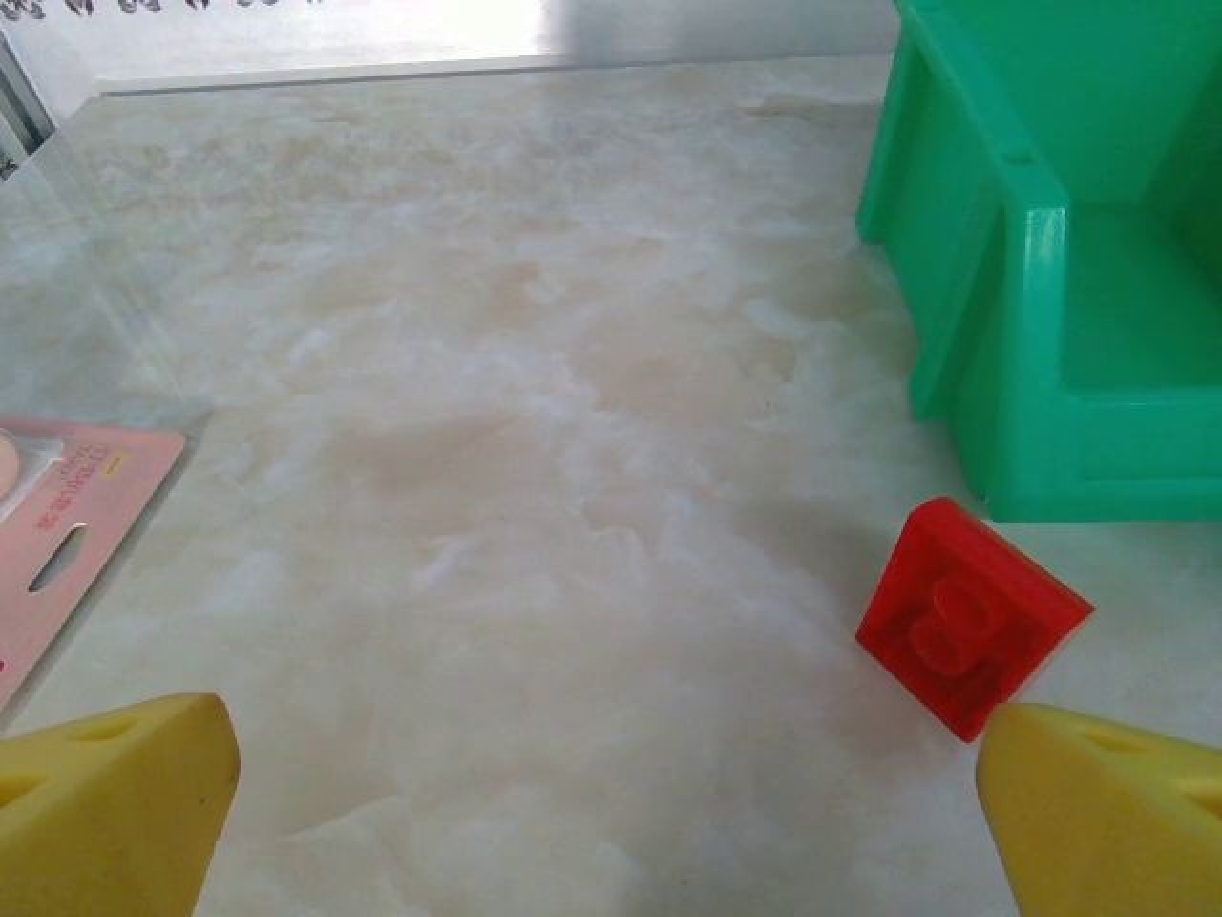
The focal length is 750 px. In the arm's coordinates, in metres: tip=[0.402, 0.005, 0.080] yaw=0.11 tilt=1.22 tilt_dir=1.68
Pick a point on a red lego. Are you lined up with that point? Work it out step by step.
Red lego: pixel (970, 616)
Spot straight below the gripper: (608, 887)
Offset right in the image ~ 0.067 m
Offset up in the image ~ 0.036 m
Image right, in the arm's axes = (cos(yaw), sin(yaw)) = (cos(0.11), sin(0.11)) = (0.994, 0.110)
Image up, in the arm's axes = (-sin(yaw), cos(yaw)) = (-0.110, 0.994)
Move = offset right * image right + offset up * image up = 0.067 * (0.994, 0.110) + 0.036 * (-0.110, 0.994) = (0.063, 0.043) m
Target = tip + move = (0.402, 0.005) + (0.063, 0.043) = (0.465, 0.048) m
Distance to move = sqrt(0.063**2 + 0.043**2) = 0.076 m
Lined up (within 0.02 m)? 0.076 >= 0.02, so no
